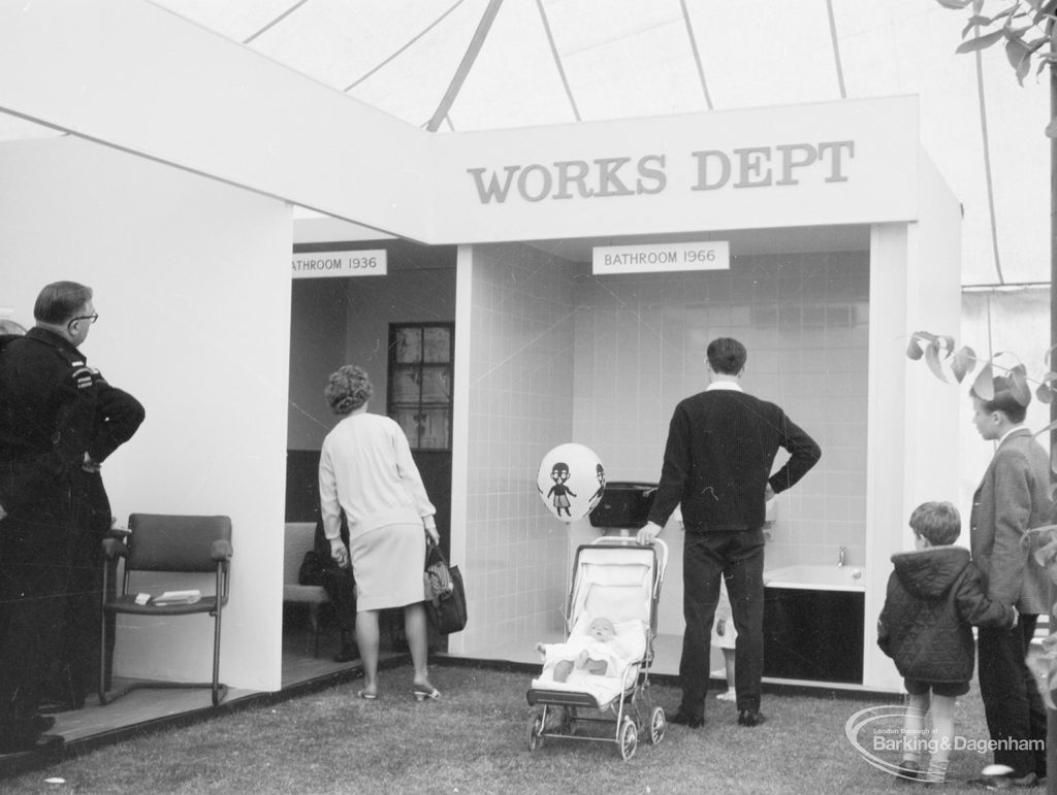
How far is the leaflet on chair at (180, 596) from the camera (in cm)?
593.8
